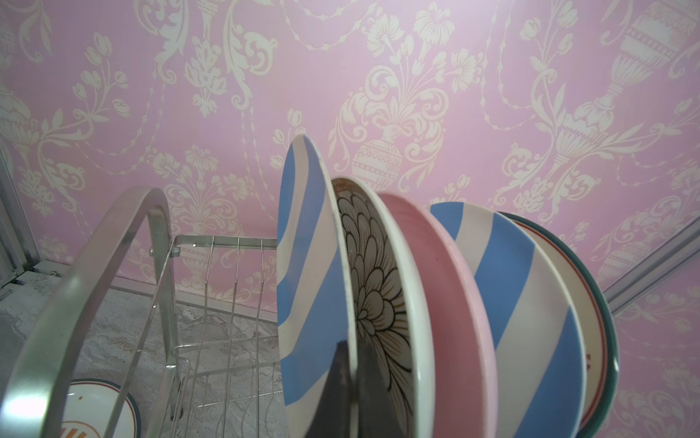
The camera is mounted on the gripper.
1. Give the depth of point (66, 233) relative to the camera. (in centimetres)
48.3cm
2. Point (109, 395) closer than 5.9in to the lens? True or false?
false
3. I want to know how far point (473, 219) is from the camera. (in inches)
8.3in
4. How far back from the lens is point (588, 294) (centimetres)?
17.8cm
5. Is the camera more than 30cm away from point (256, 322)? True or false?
true
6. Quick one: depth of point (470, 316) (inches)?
4.4in
